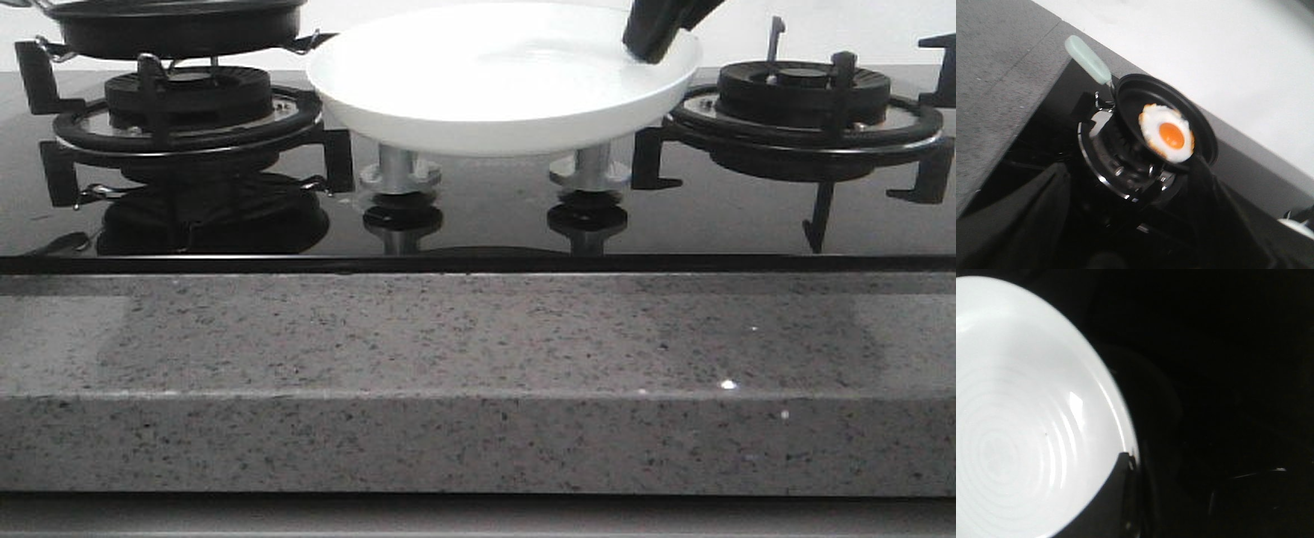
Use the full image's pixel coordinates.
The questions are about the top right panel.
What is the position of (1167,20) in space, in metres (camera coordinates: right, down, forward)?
(0.065, -0.206, 0.559)

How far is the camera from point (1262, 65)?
1.945 ft

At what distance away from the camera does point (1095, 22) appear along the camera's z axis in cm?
58.0

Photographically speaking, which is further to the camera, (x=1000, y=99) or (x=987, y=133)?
(x=1000, y=99)

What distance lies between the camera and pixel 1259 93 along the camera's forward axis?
635mm

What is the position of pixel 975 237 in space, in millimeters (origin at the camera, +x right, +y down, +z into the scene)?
(-37, 27, 63)

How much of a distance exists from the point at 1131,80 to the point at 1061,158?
0.478 feet

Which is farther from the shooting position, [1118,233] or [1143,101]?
[1143,101]

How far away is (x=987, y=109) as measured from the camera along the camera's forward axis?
32.4cm

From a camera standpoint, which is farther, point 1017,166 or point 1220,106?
point 1220,106

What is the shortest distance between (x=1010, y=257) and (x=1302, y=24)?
623 millimetres

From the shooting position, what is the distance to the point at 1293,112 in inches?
25.78

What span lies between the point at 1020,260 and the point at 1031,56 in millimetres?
412

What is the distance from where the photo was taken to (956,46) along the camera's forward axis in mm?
364

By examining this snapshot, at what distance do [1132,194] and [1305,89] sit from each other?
495 millimetres

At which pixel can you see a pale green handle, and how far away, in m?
(1087, 59), 0.308 m

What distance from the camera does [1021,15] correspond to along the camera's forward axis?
502 millimetres

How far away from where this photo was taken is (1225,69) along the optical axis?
0.609 m
